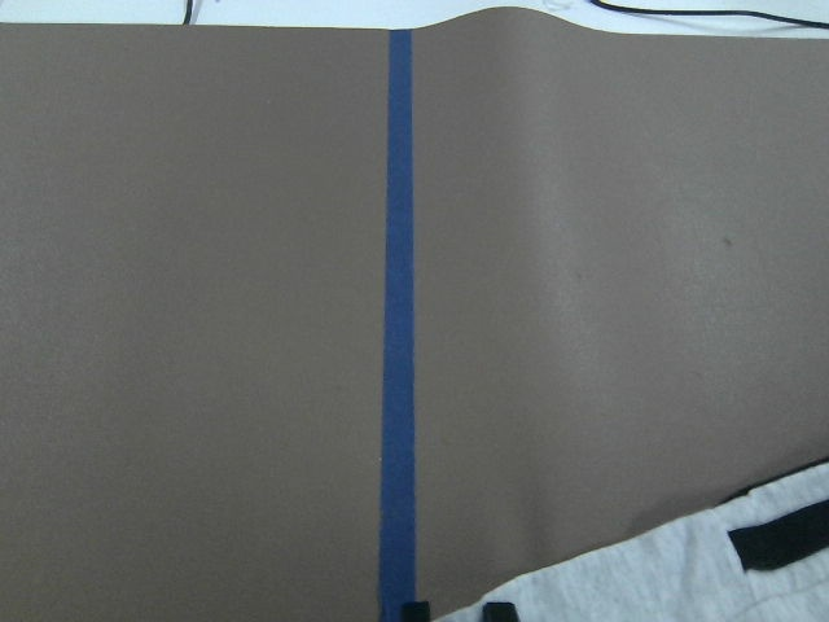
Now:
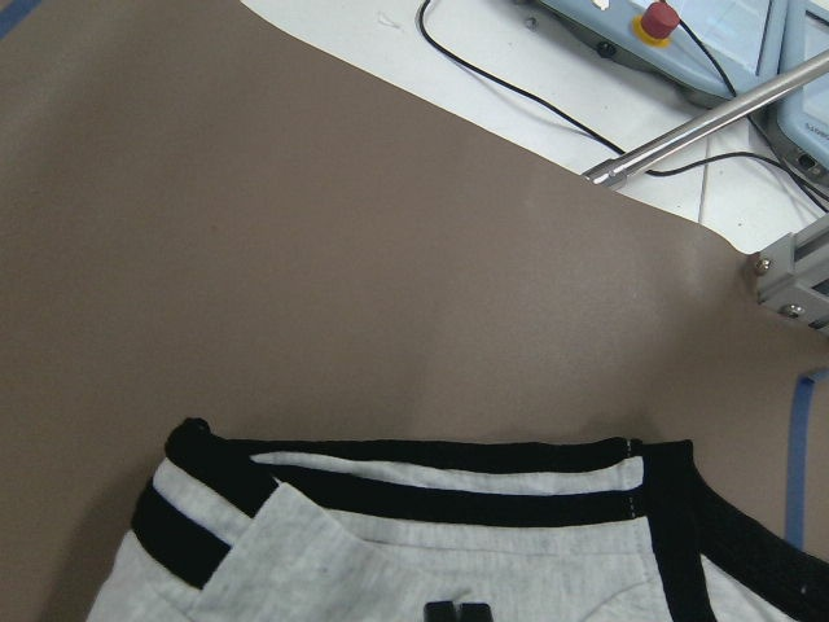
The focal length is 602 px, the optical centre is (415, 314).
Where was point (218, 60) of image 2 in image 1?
[585, 86]
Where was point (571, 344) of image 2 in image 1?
out of view
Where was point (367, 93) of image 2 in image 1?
[723, 56]
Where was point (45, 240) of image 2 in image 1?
[605, 320]
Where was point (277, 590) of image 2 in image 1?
out of view
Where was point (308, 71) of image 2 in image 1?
[662, 60]
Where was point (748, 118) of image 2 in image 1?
out of view
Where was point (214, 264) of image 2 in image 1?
[752, 275]
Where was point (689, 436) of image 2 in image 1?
out of view
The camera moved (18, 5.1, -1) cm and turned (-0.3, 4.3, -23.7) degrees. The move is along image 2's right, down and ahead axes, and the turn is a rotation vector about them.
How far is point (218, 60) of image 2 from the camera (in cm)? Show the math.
In image 1: (585, 86)
Lens distortion: small
Without the rotation = (585, 86) rotated by (0.3, -4.3, 23.7) degrees = (614, 164)
Shift in x = 614 - 218 = 396 px
Pixels from centre = 614 - 415 = 199 px
Depth = (focal length · move right - pixels from centre · move ahead) / shift = (602 · 18 - 199 · (-1)) / 396 = (10836 - (-199)) / 396 = 11035 / 396 = 27.9 cm
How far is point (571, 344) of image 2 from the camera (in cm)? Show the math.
In image 1: out of view, so can't triangulate
Estimated depth ≈ 26.8 cm
